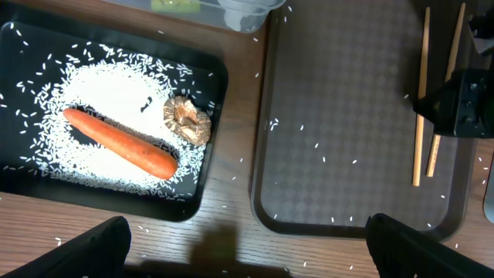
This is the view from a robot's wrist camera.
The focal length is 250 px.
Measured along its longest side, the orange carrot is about 5.3 inches.
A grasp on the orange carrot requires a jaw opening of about 0.9 inches.
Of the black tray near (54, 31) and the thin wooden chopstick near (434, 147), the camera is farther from the thin wooden chopstick.
